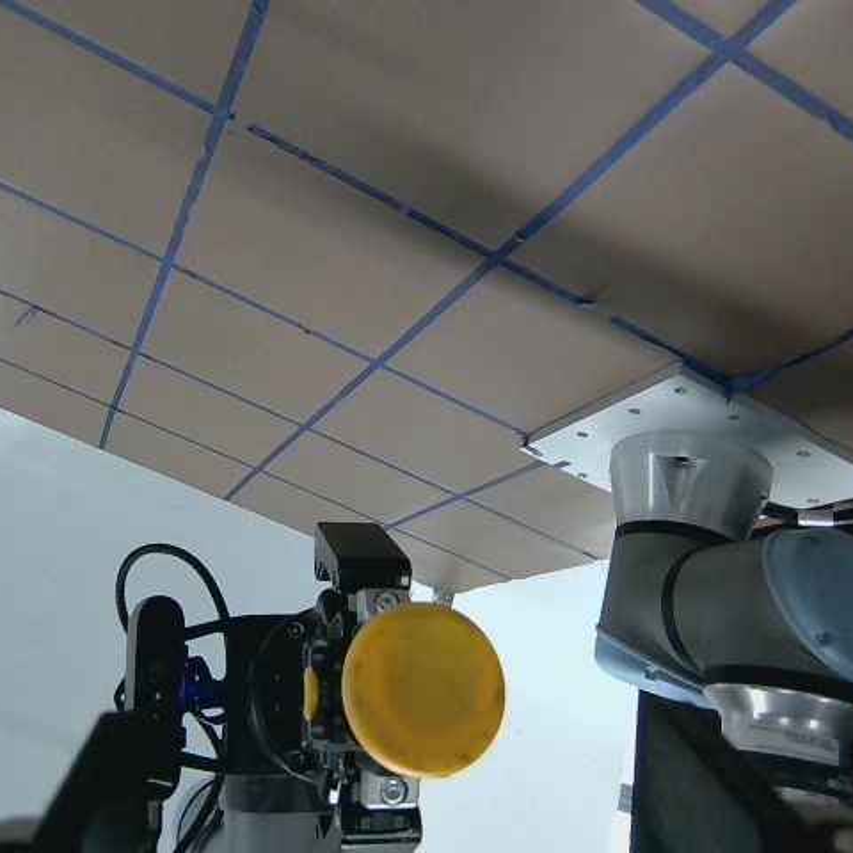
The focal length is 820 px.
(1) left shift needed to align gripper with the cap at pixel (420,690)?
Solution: no
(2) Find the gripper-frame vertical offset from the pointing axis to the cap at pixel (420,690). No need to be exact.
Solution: down by 2 cm
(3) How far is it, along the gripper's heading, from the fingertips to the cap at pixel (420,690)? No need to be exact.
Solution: 7 cm
